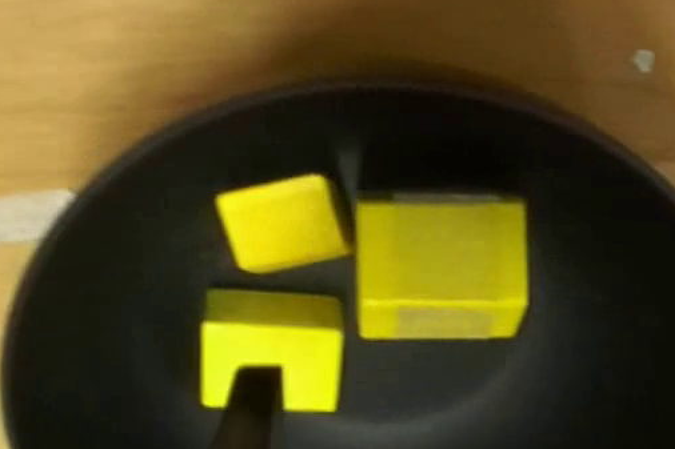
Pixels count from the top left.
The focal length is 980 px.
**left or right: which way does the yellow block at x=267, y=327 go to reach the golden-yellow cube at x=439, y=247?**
Right

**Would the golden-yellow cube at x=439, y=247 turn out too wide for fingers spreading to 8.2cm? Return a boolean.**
False

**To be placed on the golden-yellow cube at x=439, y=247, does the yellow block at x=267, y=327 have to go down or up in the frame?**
Up

